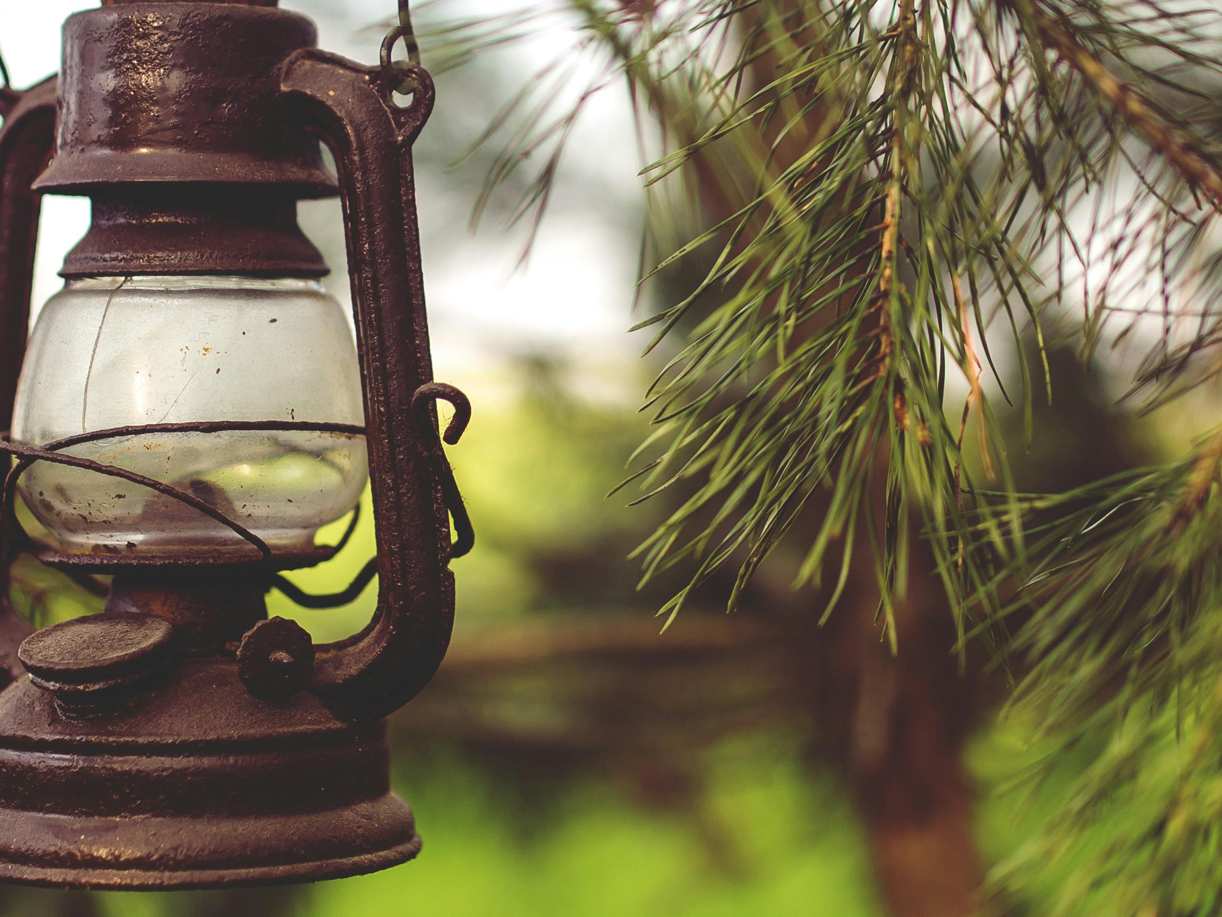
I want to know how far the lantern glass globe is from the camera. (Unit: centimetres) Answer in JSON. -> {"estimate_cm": 51.1}
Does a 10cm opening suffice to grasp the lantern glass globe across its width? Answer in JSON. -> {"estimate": true}
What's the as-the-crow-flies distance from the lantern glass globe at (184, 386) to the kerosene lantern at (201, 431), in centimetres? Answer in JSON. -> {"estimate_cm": 1.2}
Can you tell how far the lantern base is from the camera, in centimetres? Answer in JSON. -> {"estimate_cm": 48.0}
